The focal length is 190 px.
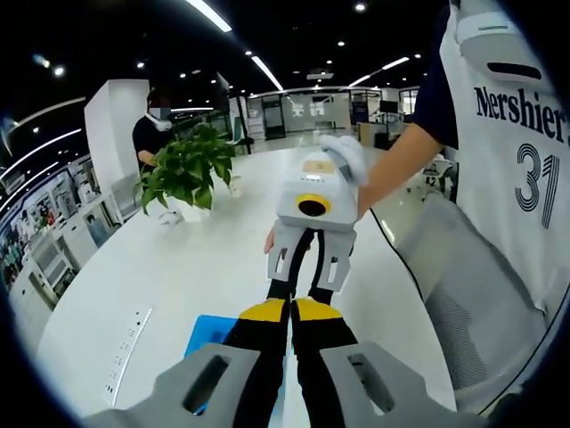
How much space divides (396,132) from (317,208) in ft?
18.530

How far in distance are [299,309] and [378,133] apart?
5.442 m

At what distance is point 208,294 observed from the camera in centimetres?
35.2

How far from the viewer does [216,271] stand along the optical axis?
416 millimetres

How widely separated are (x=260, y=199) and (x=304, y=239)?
581 mm

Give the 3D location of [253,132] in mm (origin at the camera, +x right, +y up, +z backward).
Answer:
(-1134, 2692, -5691)

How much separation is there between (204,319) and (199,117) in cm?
597.1

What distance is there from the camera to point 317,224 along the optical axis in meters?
0.179

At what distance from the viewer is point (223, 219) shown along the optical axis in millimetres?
637

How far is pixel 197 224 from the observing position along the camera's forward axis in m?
0.634

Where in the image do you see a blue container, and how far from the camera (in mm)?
[207, 336], 248 mm

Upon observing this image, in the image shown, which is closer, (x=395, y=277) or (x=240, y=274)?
(x=395, y=277)

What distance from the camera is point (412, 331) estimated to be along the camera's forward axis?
217mm

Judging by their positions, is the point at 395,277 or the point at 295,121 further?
the point at 295,121

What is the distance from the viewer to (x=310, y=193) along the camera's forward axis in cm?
14.4

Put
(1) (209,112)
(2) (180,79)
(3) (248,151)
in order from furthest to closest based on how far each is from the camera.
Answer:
(1) (209,112), (2) (180,79), (3) (248,151)

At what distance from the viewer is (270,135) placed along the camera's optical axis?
18.956ft

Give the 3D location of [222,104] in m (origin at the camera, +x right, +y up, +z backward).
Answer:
(-0.632, 1.054, -1.507)
